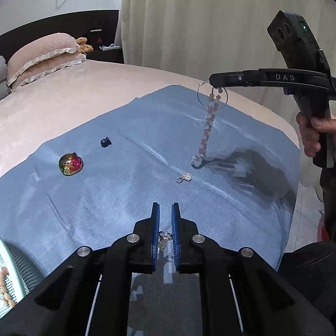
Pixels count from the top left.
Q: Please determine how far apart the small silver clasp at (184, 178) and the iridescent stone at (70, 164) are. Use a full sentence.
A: The direct distance between the small silver clasp at (184, 178) and the iridescent stone at (70, 164) works out to 7.7 inches.
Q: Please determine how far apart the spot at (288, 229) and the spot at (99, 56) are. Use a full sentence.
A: The direct distance between the spot at (288, 229) and the spot at (99, 56) works out to 71.0 inches.
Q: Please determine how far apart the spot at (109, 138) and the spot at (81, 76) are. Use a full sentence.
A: The direct distance between the spot at (109, 138) and the spot at (81, 76) works out to 24.0 inches.
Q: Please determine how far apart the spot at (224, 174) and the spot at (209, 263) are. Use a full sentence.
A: The direct distance between the spot at (224, 174) and the spot at (209, 263) works out to 9.2 inches.
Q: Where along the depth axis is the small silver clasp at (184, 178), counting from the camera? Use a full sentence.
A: Relative to the camera, the small silver clasp at (184, 178) sits at a depth of 10.3 inches.
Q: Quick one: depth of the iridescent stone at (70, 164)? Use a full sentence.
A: The picture puts the iridescent stone at (70, 164) at a depth of 9.4 inches.
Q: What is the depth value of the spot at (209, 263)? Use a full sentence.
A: The spot at (209, 263) appears at a camera distance of 2.4 inches.
